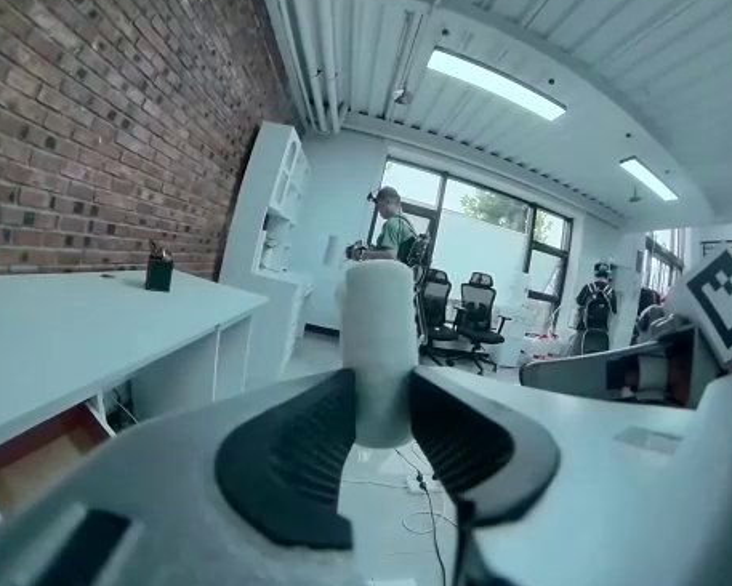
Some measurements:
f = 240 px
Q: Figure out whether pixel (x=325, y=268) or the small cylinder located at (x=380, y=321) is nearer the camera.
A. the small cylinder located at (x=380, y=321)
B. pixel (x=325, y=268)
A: A. the small cylinder located at (x=380, y=321)
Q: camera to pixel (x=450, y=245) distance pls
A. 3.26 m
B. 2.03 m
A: A. 3.26 m
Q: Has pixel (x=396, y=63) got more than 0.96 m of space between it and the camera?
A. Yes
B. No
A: A. Yes
